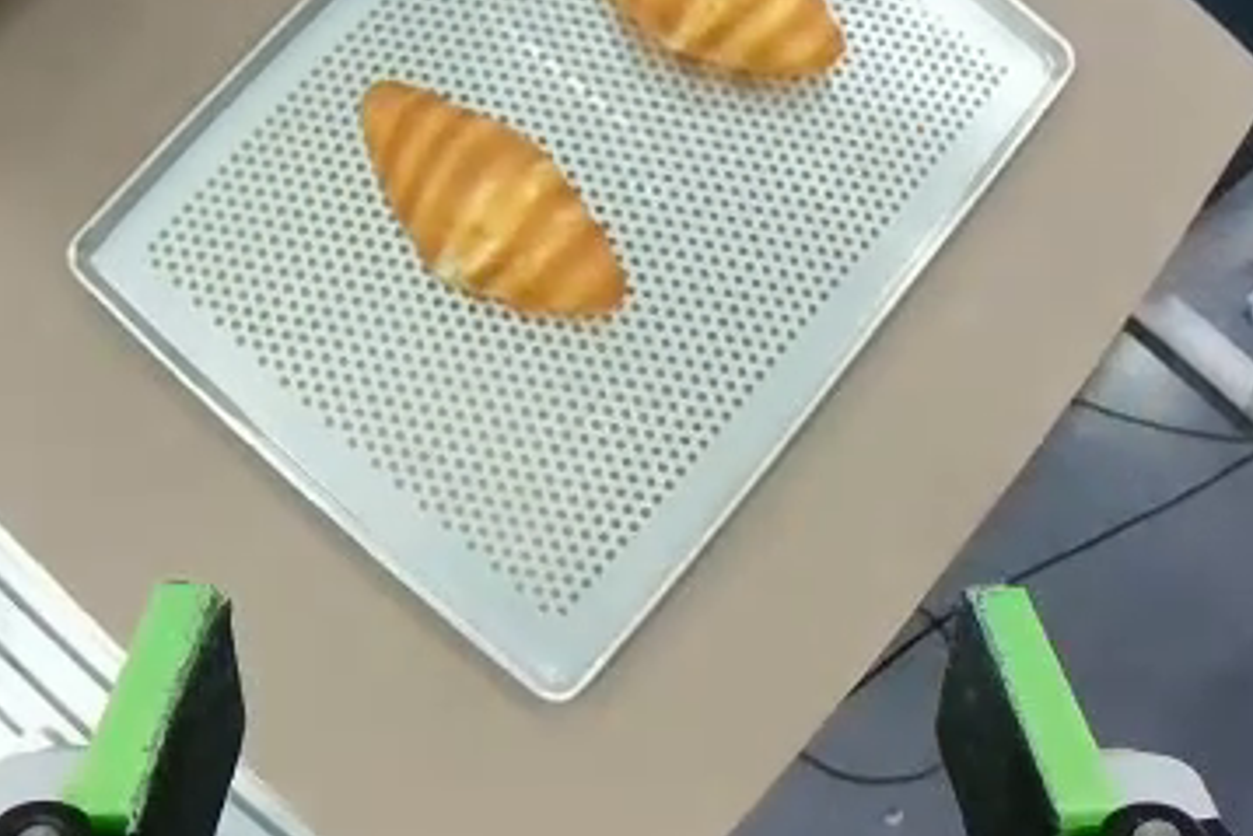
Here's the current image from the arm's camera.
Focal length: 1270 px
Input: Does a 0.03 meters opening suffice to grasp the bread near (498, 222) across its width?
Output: No.
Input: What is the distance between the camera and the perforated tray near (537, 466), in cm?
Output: Approximately 55.8 centimeters.
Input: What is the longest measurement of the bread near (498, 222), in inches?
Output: Approximately 5.1 inches.
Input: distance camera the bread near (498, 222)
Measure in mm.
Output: Approximately 537 millimeters.
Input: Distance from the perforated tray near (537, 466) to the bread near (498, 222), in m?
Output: Approximately 0.111 meters.
